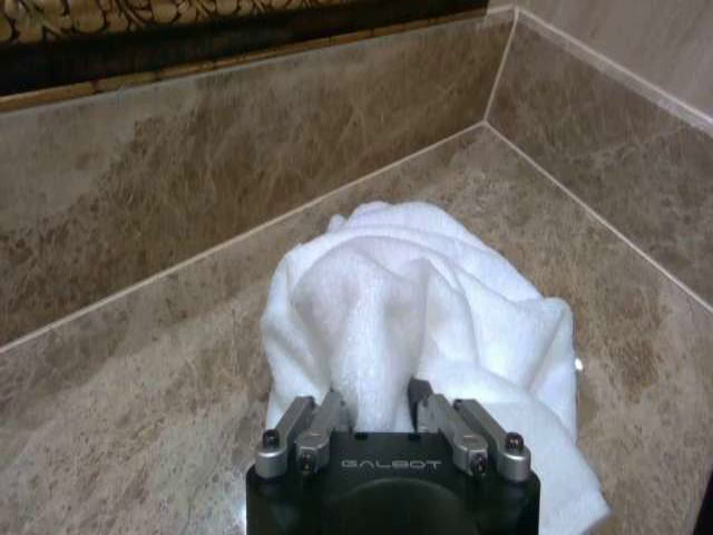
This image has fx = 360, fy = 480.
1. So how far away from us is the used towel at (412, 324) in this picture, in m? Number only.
0.199
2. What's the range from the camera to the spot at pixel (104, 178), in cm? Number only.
24.4
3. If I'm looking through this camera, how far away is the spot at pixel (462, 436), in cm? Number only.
12.7
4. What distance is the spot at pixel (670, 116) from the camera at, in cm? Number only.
37.6
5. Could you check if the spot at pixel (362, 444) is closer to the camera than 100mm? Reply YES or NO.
NO
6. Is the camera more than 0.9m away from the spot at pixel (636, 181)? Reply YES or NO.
NO
